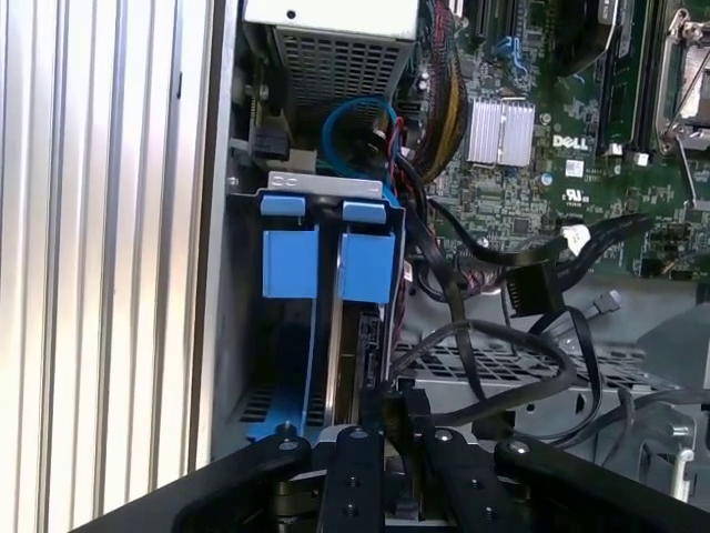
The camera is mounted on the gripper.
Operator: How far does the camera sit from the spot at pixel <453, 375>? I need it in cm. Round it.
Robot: Around 25 centimeters.
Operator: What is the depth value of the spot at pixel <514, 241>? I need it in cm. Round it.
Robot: It's roughly 31 centimeters from the lens.
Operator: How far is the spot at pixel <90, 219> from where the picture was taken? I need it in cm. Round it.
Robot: 31 centimeters or so.
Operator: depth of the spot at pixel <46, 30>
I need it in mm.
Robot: Somewhere near 302 millimeters.
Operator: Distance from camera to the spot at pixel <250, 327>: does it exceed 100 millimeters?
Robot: Yes
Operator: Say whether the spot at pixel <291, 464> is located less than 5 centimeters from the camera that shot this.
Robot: No
